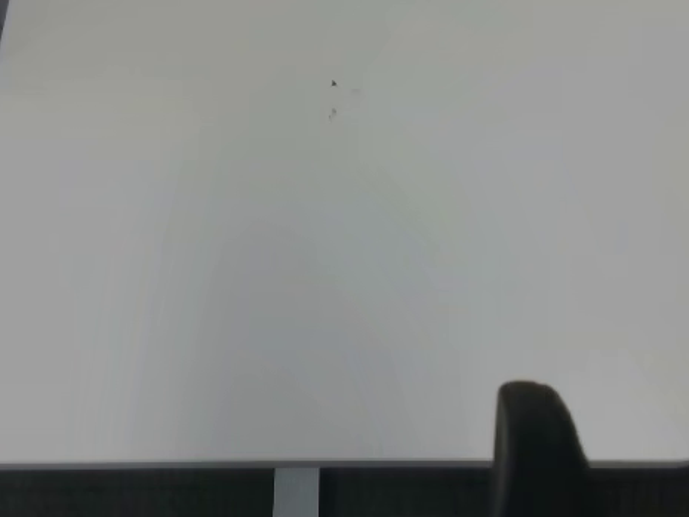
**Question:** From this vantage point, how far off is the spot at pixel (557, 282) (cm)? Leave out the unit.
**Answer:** 50.7

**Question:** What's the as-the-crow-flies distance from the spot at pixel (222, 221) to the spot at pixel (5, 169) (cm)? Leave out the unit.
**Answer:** 14.2

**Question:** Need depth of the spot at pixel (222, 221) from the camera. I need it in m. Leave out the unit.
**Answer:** 0.538

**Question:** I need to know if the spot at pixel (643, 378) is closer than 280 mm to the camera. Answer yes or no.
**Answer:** no

